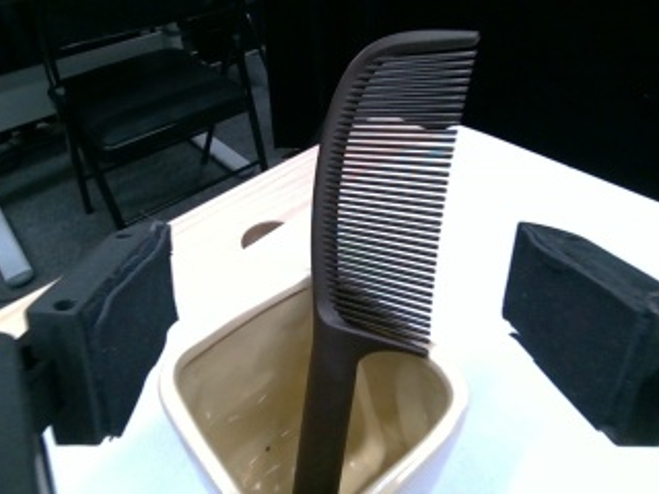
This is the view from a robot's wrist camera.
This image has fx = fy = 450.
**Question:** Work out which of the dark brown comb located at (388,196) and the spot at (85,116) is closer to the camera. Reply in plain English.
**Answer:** In the comparison between the dark brown comb located at (388,196) and the spot at (85,116), the closer to the camera is the dark brown comb located at (388,196).

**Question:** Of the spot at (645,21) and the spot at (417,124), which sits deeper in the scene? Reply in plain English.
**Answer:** Of the spot at (645,21) and the spot at (417,124), the camera is farther from the spot at (645,21).

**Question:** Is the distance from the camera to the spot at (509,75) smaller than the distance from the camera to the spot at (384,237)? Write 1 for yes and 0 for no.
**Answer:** 0

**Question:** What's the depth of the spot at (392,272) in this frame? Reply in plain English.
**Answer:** The estimated depth of the spot at (392,272) from the camera is 14.8 centimetres.

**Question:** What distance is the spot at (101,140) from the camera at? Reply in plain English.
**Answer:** The distance from the camera to the spot at (101,140) comes out to 92.7 centimetres.

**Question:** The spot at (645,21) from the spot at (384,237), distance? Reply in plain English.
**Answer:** The vector from the spot at (645,21) to the spot at (384,237) has a length of 98.2 centimetres.

